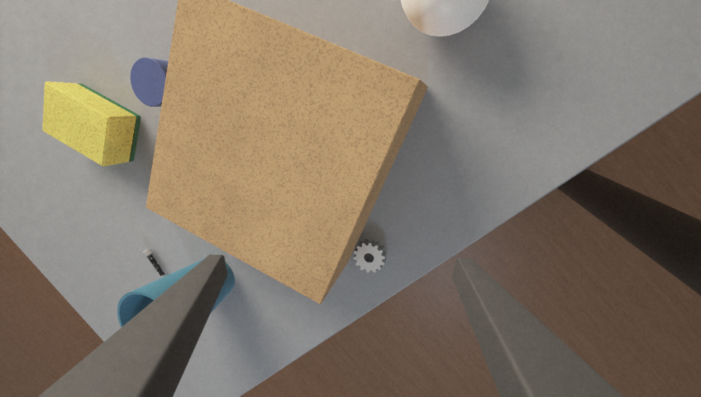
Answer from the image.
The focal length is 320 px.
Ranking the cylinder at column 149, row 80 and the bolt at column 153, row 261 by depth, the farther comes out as the bolt.
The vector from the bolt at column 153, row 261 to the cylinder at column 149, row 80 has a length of twenty-four centimetres.
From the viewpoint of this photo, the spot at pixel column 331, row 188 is twenty-five centimetres away.
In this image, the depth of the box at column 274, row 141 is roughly twenty-five centimetres.
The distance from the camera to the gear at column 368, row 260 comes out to thirty-four centimetres.
